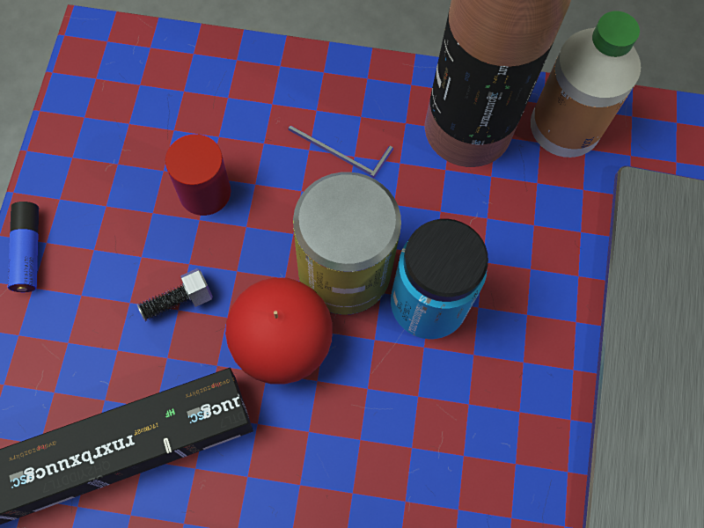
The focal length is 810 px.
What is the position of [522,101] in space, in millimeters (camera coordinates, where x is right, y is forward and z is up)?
(128, 606, 122)

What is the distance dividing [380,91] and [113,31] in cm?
24.6

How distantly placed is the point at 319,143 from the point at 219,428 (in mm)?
256

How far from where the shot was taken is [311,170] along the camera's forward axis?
0.68 meters

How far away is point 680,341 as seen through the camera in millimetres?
627

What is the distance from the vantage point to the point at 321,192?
1.822 ft

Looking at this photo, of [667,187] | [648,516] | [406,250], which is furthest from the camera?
[667,187]

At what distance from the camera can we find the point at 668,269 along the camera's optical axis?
25.49 inches

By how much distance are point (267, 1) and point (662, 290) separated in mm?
1270

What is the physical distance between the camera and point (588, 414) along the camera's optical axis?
618mm

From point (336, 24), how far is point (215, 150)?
3.728ft

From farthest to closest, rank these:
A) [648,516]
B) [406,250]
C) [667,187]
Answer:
[667,187], [648,516], [406,250]

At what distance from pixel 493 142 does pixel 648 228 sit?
0.478 ft

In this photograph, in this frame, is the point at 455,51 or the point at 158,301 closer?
the point at 455,51

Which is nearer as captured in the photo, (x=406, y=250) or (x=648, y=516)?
(x=406, y=250)

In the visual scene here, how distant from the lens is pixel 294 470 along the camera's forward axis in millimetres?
598

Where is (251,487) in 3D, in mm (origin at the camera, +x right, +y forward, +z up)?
(-74, 593, -164)

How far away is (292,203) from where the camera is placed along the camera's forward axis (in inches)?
26.46

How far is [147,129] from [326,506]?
1.137ft

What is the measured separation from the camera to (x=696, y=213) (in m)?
0.67

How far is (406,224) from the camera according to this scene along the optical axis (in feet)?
2.19

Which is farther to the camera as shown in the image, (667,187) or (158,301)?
(667,187)

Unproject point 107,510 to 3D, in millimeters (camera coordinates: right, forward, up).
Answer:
(-177, 585, -179)
